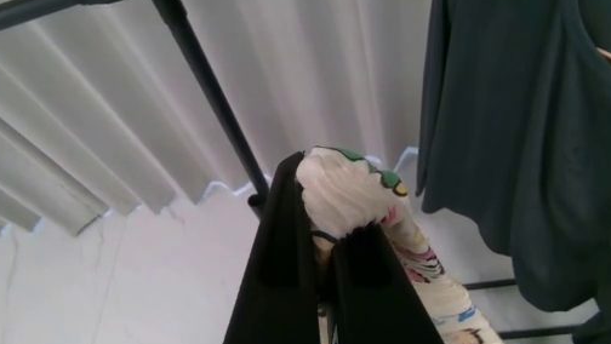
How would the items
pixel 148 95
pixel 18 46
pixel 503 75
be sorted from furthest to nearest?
pixel 148 95 > pixel 18 46 > pixel 503 75

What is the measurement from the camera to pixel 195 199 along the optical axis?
5.078ft

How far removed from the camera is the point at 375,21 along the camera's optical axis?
1017 mm

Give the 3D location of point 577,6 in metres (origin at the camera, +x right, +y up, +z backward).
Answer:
(0.270, 0.165, -0.411)

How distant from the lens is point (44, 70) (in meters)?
1.03

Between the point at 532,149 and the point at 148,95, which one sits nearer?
the point at 532,149

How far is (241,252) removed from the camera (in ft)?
4.54

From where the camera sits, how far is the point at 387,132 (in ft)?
4.41

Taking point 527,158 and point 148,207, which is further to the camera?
point 148,207

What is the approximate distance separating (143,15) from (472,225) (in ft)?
3.70

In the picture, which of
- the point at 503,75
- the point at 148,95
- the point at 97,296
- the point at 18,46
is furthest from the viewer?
the point at 97,296

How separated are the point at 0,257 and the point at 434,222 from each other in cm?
177.7

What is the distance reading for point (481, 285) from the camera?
3.806 ft

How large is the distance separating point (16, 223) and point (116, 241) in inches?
20.48

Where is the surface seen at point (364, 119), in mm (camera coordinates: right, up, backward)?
(194, 176, -1342)

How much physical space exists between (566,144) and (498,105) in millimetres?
108

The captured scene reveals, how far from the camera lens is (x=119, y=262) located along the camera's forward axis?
146.2 centimetres

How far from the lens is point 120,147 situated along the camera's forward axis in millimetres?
1304

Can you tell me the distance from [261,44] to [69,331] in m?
1.21

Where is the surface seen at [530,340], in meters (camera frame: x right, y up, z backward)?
(0.587, -0.444, -1.065)

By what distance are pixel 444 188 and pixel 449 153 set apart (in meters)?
0.12

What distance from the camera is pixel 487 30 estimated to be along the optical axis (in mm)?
523

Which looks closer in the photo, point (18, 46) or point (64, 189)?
point (18, 46)
